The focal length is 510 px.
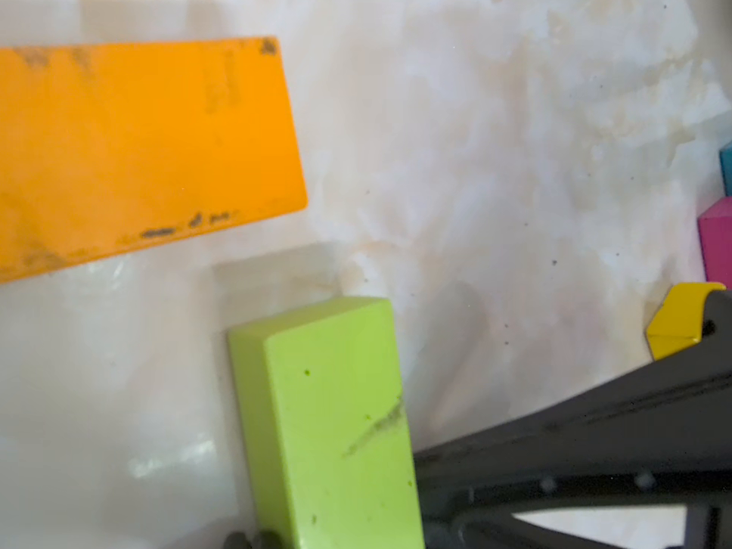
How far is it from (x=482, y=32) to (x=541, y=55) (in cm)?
2.7

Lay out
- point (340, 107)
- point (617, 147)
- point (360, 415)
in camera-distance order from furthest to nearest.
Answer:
1. point (617, 147)
2. point (340, 107)
3. point (360, 415)

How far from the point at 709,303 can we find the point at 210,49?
0.128 meters

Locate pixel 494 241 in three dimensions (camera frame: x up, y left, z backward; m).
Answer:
(0.008, -0.033, -0.149)

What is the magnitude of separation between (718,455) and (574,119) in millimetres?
108

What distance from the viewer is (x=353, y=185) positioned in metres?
0.115

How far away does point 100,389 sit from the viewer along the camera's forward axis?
3.05 inches

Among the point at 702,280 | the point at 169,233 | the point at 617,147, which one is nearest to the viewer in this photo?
the point at 169,233

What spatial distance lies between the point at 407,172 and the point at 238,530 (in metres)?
0.083

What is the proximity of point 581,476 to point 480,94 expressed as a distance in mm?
90

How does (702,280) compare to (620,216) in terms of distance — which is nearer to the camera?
(620,216)

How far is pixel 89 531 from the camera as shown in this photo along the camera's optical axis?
0.249ft

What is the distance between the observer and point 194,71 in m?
0.075

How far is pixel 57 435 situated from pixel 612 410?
0.331 feet

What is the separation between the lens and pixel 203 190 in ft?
0.248

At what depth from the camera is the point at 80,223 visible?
0.063 metres

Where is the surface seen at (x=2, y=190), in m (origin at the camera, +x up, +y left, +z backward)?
(0.010, 0.046, -0.057)

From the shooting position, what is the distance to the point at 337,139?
11.2 cm

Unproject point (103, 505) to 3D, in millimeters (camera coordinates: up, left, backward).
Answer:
(-36, 44, -78)

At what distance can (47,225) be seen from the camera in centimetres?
6.0

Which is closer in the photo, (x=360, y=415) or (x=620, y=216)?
(x=360, y=415)

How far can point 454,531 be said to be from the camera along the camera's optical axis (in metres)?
0.107

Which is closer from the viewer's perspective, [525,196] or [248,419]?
[248,419]
